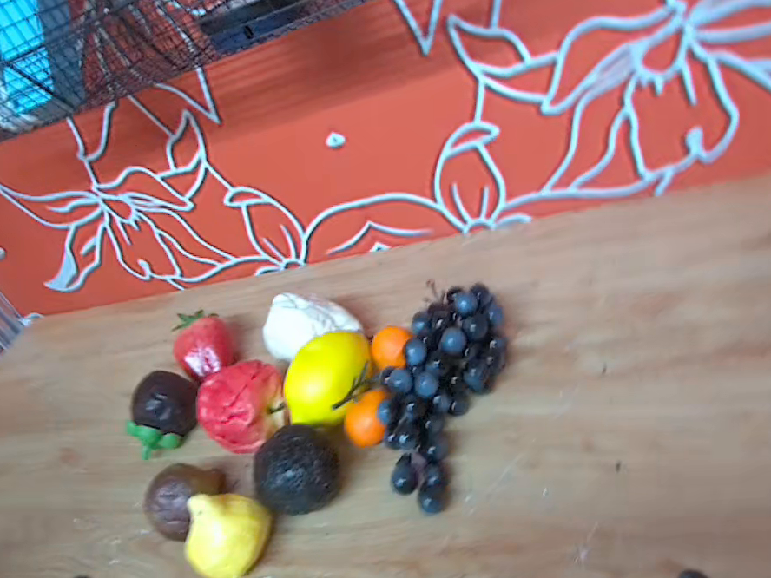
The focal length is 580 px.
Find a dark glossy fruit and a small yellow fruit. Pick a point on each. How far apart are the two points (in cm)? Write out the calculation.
Dark glossy fruit: pixel (299, 479), depth ~ 39.8 cm
Small yellow fruit: pixel (229, 519), depth ~ 39.9 cm
Gap in the image plane ~ 5.4 cm
Depth gap = 39.9 - 39.8 = 0.1 cm
Total distance = sqrt(gap in the image plane**2 + depth gap**2) = sqrt(5.4**2 + 0.1**2) = 5.4 cm
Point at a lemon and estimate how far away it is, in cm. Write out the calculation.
Location: (333, 360)
Edge pixels: (285, 377), (364, 377)
Size in the image = 364 - 285 = 79 px
True size ~ 6.4 cm
Distance = focal length * true size / size in the image = 580 * 6.4 / 79 = 47.0 cm
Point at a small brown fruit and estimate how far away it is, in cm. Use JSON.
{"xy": [183, 479], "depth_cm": 44.2}
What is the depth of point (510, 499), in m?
0.38
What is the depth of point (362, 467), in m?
0.45
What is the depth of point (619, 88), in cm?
50.8
